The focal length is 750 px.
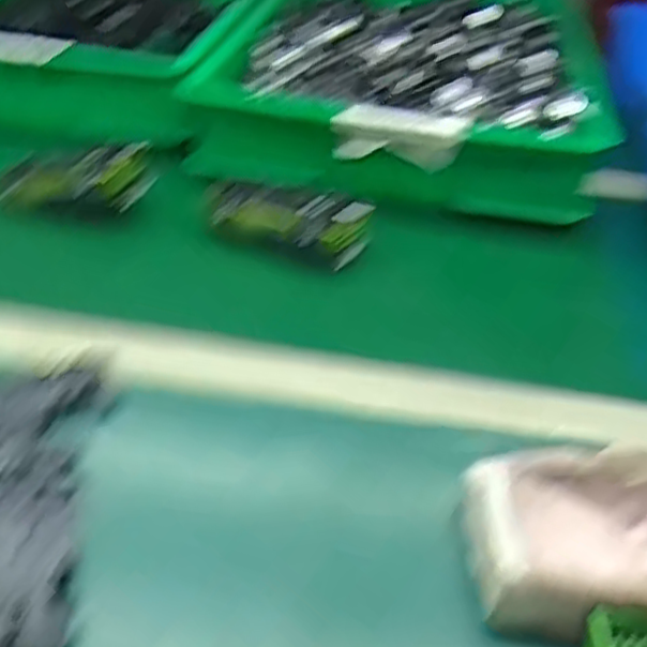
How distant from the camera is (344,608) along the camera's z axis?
91.2 cm

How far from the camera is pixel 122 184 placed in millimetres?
612

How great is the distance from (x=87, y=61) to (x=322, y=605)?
0.664m

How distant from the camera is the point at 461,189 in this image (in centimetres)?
66.2

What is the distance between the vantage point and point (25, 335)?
0.475m

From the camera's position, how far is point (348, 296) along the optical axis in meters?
0.745

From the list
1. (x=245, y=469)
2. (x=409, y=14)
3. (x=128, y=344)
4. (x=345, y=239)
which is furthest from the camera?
(x=409, y=14)

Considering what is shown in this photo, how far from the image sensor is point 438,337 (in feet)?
2.417

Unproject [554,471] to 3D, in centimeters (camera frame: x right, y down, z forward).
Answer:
(12.1, 7.8, 38.7)

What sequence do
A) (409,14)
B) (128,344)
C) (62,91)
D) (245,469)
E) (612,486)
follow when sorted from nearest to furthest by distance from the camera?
(612,486)
(128,344)
(62,91)
(245,469)
(409,14)

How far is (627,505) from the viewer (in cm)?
38.7

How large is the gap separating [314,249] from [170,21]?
1.842 feet

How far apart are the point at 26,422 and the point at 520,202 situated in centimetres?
44.6

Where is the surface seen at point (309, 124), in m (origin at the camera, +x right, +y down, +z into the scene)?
(-0.012, -0.169, 0.637)

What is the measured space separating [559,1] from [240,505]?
2.782ft

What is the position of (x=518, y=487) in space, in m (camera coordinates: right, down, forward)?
(0.099, 0.083, 0.376)

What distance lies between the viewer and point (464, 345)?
2.387ft

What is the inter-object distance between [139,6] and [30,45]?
1.200 feet

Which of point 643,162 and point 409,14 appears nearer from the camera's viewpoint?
point 643,162

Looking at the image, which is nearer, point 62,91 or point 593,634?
point 593,634

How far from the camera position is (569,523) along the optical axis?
14.55 inches

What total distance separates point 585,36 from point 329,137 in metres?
0.594

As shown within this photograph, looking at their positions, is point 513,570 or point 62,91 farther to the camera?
point 62,91
